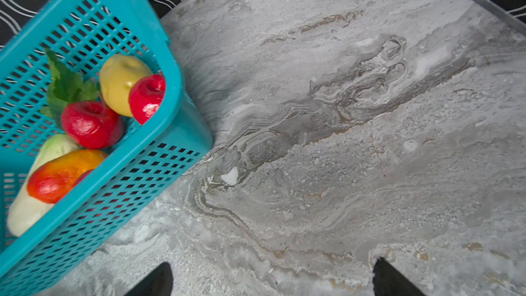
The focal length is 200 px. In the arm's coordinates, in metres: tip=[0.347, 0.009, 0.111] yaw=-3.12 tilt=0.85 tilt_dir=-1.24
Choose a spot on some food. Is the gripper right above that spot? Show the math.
Food: at (90, 123)
Spot straight below the gripper: (308, 252)
Gap right in the image ~ -0.246 m
Gap up in the image ~ 0.134 m
Image right, in the arm's axes = (cos(yaw), sin(yaw)) = (cos(-3.12), sin(-3.12)) = (-1.000, -0.022)
Image up, in the arm's axes = (-sin(yaw), cos(yaw)) = (0.022, -1.000)
Move = gap right * image right + gap up * image up = -0.246 * (-1.000, -0.022) + 0.134 * (0.022, -1.000) = (0.249, -0.129) m
Target = tip + move = (0.347, 0.009) + (0.249, -0.129) = (0.596, -0.120) m
Length of the move = sqrt(0.249**2 + (-0.129)**2) = 0.280 m
Lined up (within 0.02 m)? 0.280 >= 0.02, so no
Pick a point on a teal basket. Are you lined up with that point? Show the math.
Teal basket: at (102, 207)
Spot straight below the gripper: (308, 252)
Gap right in the image ~ -0.176 m
Gap up in the image ~ 0.038 m
Image right, in the arm's axes = (cos(yaw), sin(yaw)) = (cos(-3.12), sin(-3.12)) = (-1.000, -0.022)
Image up, in the arm's axes = (-sin(yaw), cos(yaw)) = (0.022, -1.000)
Move = gap right * image right + gap up * image up = -0.176 * (-1.000, -0.022) + 0.038 * (0.022, -1.000) = (0.177, -0.034) m
Target = tip + move = (0.347, 0.009) + (0.177, -0.034) = (0.524, -0.025) m
Length of the move = sqrt(0.177**2 + (-0.034)**2) = 0.180 m
Lined up (within 0.02 m)? 0.180 >= 0.02, so no
